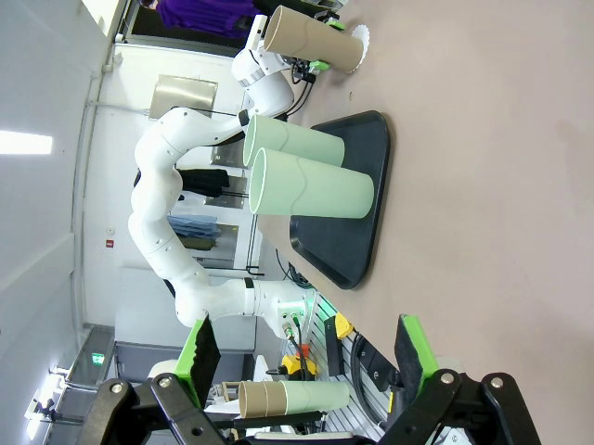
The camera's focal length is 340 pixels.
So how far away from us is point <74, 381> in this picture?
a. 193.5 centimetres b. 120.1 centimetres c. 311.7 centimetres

c

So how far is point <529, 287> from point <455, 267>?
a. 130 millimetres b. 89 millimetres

b

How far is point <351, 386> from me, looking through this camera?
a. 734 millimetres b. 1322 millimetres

a

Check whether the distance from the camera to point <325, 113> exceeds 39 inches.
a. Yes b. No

b

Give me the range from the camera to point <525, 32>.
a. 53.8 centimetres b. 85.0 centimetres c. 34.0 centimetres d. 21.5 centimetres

d

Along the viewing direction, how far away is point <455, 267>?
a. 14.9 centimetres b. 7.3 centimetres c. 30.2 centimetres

c

